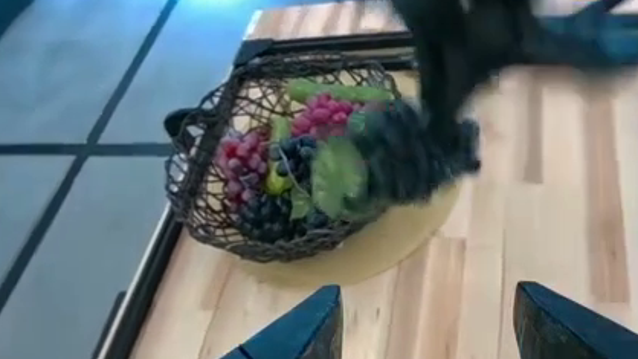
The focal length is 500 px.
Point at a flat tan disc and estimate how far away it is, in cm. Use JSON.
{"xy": [393, 252], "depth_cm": 61.1}
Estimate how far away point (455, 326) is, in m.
0.55
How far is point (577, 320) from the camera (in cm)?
8.5
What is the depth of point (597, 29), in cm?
24.9
